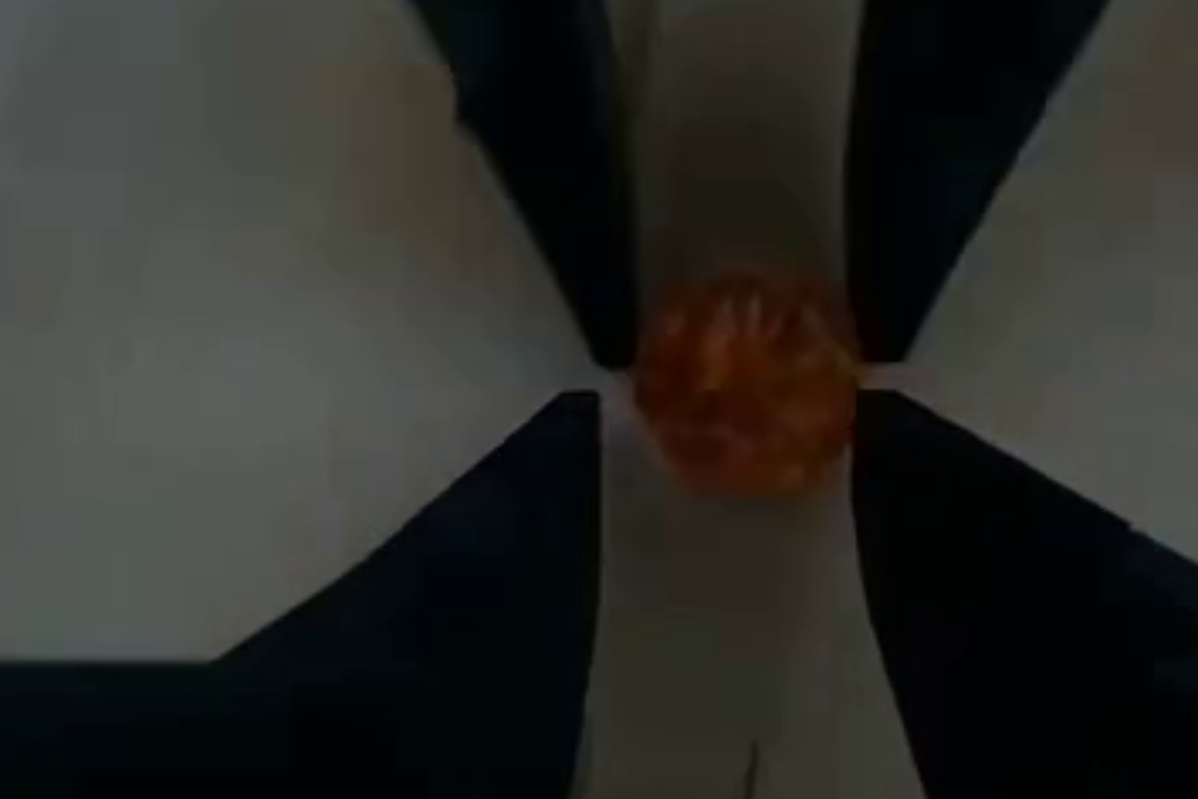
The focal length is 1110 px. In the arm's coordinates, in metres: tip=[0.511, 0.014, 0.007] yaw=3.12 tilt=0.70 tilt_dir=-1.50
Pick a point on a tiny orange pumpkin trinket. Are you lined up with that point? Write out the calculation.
Tiny orange pumpkin trinket: at (752, 363)
Going straight down, the gripper lands at: (733, 430)
Error right in the picture ≈ 0.001 m
Error up in the picture ≈ 0.005 m
Picture right, in the arm's axes = (cos(yaw), sin(yaw)) = (cos(3.12), sin(3.12)) = (-1.000, 0.022)
Picture up, in the arm's axes = (-sin(yaw), cos(yaw)) = (-0.022, -1.000)
Move = error right × picture right + error up × picture up = 0.001 × (-1.000, 0.022) + 0.005 × (-0.022, -1.000) = (-0.001, -0.005) m
New position = tip + move = (0.511, 0.014) + (-0.001, -0.005) = (0.510, 0.009) m
Distance to move = √((-0.001)² + (-0.005)²) = 0.005 m
Lined up (within 0.02 m)? 0.005 < 0.02, so yes
